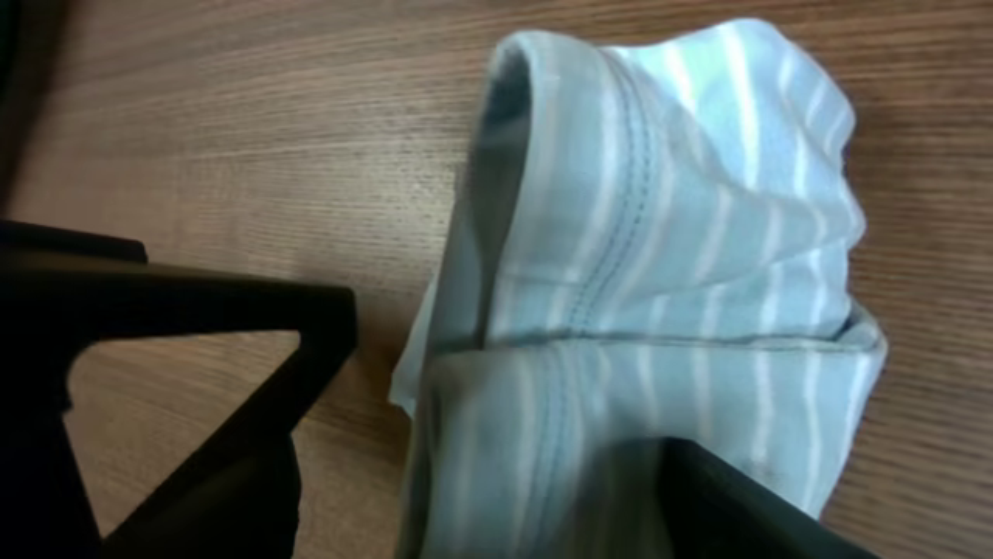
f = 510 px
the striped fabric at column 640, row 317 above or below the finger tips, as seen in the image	Above.
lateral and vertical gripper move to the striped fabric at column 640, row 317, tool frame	Right 2.8 cm / up 2.5 cm.
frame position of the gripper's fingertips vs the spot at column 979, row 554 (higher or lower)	Higher.
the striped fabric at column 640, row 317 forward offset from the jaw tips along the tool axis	1.1 cm.
